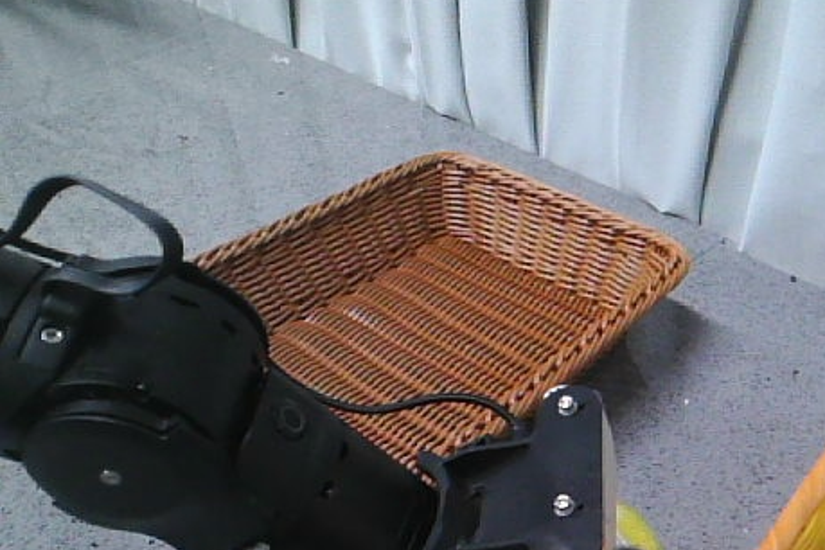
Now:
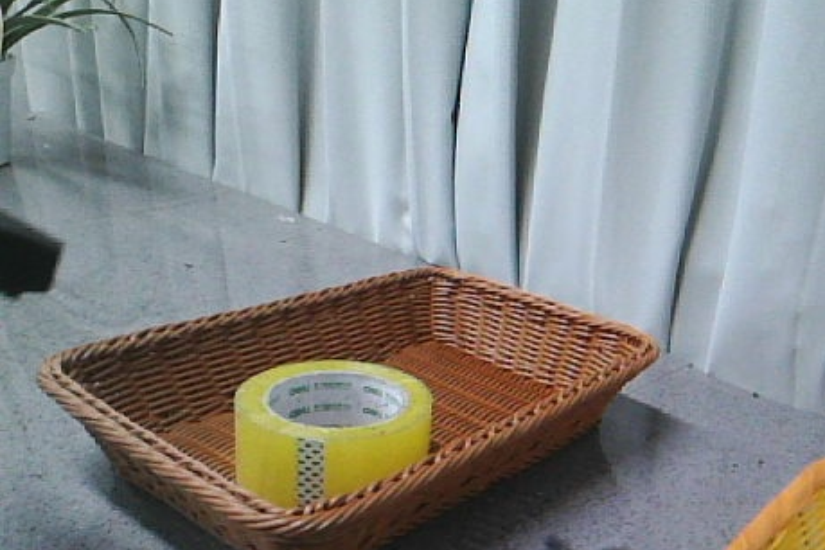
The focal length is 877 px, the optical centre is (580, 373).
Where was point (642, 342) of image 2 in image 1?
[670, 253]
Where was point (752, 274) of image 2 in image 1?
[793, 155]
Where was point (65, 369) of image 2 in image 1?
hidden
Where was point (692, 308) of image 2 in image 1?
[727, 178]
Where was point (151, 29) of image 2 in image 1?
out of view
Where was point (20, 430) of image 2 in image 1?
hidden
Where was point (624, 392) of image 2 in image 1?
hidden
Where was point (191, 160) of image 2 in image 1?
out of view
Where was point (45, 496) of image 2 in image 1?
hidden
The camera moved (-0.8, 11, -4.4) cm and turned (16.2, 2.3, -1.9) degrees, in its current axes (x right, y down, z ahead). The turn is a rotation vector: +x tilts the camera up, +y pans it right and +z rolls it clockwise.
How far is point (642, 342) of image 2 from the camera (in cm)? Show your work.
Same point in image 1: (670, 253)
Lens distortion: small
Without the rotation = (670, 253) rotated by (-16.2, -2.3, 1.9) degrees = (634, 505)
Parallax in y = 505 − 342 = 163 px
Pixels from centre = 505 − 373 = 132 px
Depth = (focal length × move down − pixels from centre × move ahead) / parallax = (877 × 11 − 132 × (-4.4)) / 163 = (9647 − (-580.8)) / 163 = 10227.8 / 163 = 62.7 cm
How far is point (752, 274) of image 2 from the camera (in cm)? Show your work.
Same point in image 1: (793, 155)
Lens distortion: small
Without the rotation = (793, 155) rotated by (-16.2, -2.3, 1.9) degrees = (753, 414)
Parallax in y = 414 − 274 = 140 px
Pixels from centre = 414 − 373 = 41 px
Depth = (focal length × move down − pixels from centre × move ahead) / parallax = (877 × 11 − 41 × (-4.4)) / 140 = (9647 − (-180.4)) / 140 = 9827.4 / 140 = 70.2 cm
